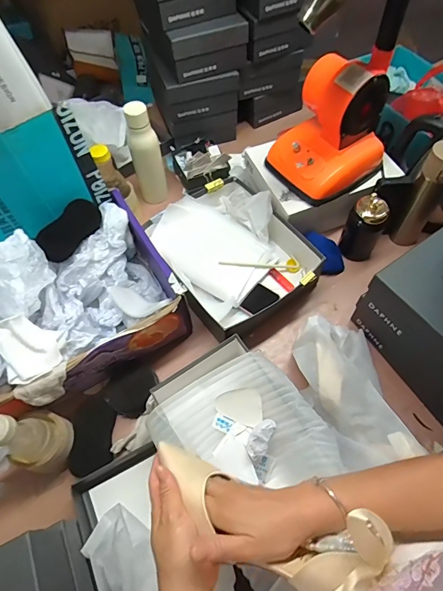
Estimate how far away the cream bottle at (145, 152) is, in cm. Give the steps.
Endpoints: (132, 101), (160, 203)
Real span ≈ 24.1 cm
Span in the image = √((160 - 132)² + (203 - 101)²) = 106 px
Focal length ≈ 370 px
Depth = focal length · real span / span in the image = 370 · 24.1 / 106 = 84.1 cm
